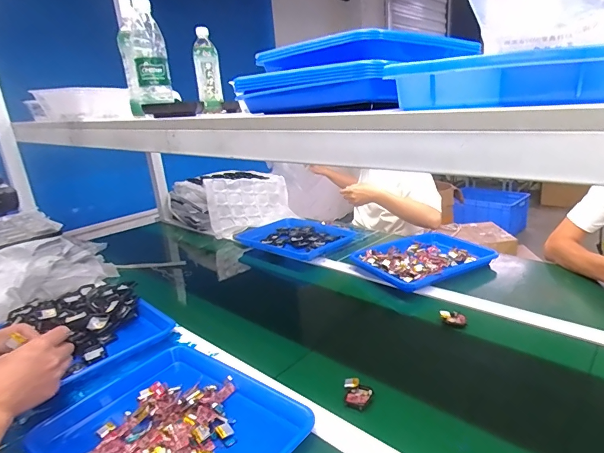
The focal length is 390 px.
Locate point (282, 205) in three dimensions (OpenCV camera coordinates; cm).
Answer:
(-7.0, -8.0, 149.7)

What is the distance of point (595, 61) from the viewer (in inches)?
10.99

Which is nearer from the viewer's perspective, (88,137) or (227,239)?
(88,137)

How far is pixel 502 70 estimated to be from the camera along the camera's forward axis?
1.045ft

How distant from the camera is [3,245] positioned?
931 millimetres

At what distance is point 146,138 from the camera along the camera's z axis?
0.685m

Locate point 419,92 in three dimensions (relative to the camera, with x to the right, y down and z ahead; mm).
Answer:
(114, -129, 364)

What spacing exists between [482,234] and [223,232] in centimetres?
167.7

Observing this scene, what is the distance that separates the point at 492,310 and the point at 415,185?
62.8cm

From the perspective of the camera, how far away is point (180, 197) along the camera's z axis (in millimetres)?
1467

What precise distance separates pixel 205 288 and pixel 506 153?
1.297 meters

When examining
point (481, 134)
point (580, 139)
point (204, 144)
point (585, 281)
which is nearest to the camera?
point (580, 139)

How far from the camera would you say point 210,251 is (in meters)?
1.414

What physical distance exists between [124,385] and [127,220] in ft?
5.344

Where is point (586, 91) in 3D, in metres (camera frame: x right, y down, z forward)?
(0.228, -0.108, 0.291)

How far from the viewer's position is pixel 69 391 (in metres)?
0.660

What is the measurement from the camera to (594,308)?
761 millimetres

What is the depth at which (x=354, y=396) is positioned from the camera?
0.573m

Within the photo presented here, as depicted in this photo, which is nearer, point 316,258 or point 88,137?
point 88,137

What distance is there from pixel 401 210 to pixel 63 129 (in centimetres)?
92.6

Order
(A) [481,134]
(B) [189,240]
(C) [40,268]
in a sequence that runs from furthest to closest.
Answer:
(B) [189,240]
(C) [40,268]
(A) [481,134]

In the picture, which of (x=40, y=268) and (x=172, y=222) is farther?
(x=172, y=222)

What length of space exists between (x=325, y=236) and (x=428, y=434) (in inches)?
28.51
